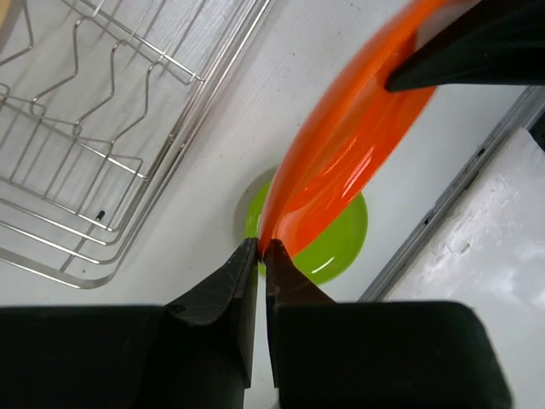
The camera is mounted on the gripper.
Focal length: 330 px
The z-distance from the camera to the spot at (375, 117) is 175 millimeters.
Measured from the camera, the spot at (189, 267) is 384 millimeters away.
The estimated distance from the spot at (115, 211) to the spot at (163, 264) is 78 millimeters.
